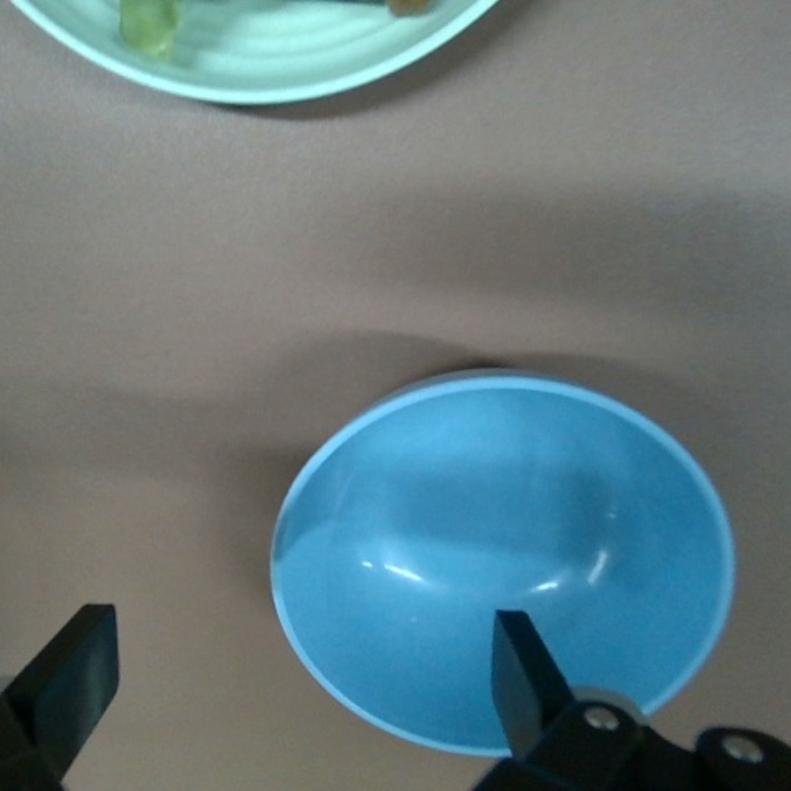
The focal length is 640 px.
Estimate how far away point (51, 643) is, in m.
0.129
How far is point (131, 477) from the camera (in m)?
0.258
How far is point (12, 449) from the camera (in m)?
0.261
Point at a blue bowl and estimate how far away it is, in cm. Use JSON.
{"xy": [505, 552], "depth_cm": 24.3}
